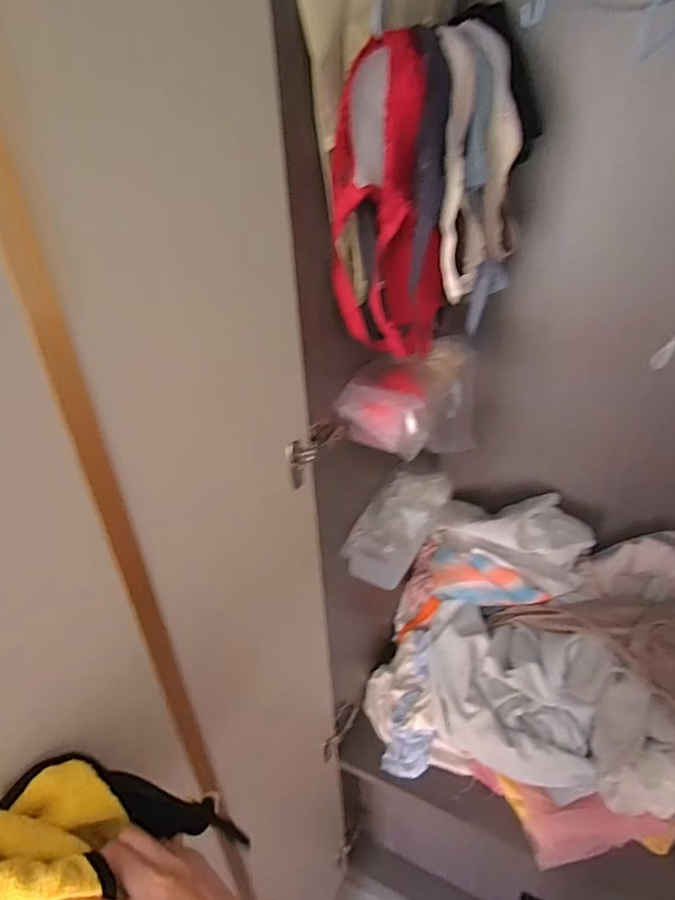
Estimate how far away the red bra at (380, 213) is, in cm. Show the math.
Edge pixels: (395, 29), (393, 357)
True size ~ 37.4 cm
Size in the image = sqrt((395 - 393)**2 + (357 - 29)**2) = 328 px
Focal length ~ 510 px
Depth = focal length * true size / size in the image = 510 * 37.4 / 328 = 58.2 cm
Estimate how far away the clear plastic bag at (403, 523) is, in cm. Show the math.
Edge pixels: (435, 472), (365, 583)
True size ~ 22.3 cm
Size in the image = sqrt((435 - 365)**2 + (583 - 472)**2) = 131 px
Depth = focal length * true size / size in the image = 510 * 22.3 / 131 = 86.8 cm
